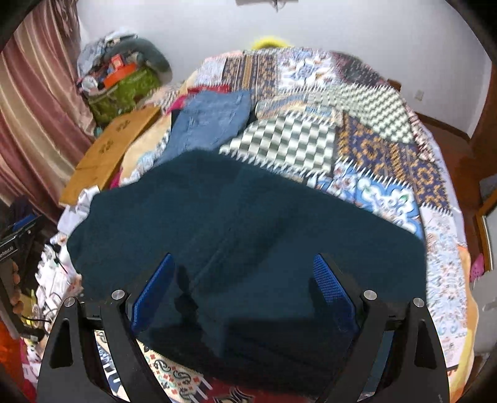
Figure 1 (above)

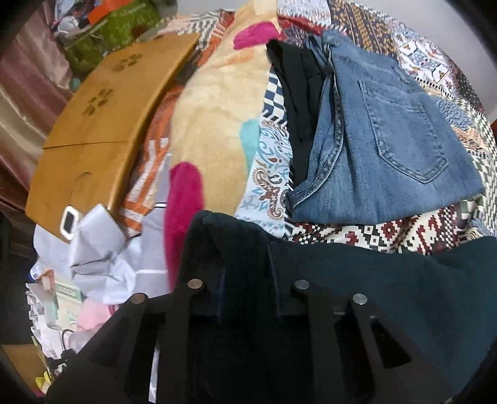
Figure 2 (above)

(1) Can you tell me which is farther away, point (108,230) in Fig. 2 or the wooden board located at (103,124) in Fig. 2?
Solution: the wooden board located at (103,124) in Fig. 2
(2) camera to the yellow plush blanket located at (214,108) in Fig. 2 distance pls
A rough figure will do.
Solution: 7 inches
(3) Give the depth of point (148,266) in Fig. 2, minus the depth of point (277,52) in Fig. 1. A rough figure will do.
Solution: -15 inches
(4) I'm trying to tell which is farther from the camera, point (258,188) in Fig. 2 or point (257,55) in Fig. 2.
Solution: point (257,55) in Fig. 2
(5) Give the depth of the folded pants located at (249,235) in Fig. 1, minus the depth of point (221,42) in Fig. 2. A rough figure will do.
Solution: -5 inches
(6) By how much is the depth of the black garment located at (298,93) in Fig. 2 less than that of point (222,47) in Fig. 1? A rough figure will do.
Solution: 33 inches
